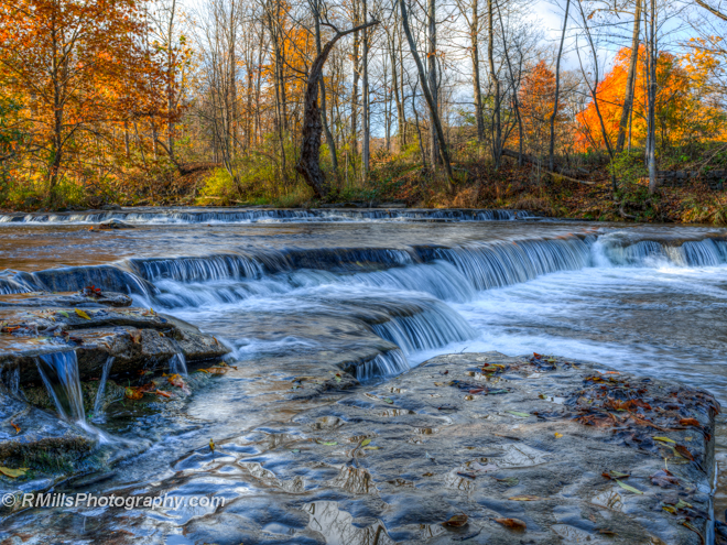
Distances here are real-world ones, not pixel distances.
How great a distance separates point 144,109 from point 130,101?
493mm

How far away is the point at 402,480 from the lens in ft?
7.51

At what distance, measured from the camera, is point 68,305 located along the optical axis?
4.24m

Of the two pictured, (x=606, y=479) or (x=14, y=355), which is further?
(x=14, y=355)

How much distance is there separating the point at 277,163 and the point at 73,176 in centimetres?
727

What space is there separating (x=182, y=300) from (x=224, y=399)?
3.13 meters

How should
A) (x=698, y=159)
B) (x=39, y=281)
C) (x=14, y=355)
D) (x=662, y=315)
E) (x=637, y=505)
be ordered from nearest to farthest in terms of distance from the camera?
(x=637, y=505) < (x=14, y=355) < (x=39, y=281) < (x=662, y=315) < (x=698, y=159)

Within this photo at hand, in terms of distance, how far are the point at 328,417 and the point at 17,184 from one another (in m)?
17.2

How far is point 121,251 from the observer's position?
26.9 feet

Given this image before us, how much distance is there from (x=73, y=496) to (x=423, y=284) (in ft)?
21.2

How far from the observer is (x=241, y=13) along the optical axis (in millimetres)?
28933

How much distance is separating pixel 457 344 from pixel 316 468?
380cm

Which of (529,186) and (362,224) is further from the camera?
(529,186)

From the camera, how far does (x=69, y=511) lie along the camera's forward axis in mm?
2208

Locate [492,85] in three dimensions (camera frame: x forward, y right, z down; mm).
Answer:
(23964, 6094, -8818)

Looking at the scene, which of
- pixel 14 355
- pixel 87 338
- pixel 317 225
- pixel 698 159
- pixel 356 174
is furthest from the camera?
pixel 356 174

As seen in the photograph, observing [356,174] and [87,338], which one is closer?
[87,338]

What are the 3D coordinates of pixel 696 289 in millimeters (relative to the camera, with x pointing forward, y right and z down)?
(9507, 6262, 308)

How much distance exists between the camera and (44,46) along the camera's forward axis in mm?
15545

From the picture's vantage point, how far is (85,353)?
3.28 metres

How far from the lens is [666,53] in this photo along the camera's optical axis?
66.4ft

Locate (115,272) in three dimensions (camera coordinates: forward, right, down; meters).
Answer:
(6.27, -3.03, 0.00)

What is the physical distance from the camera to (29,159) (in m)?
16.3
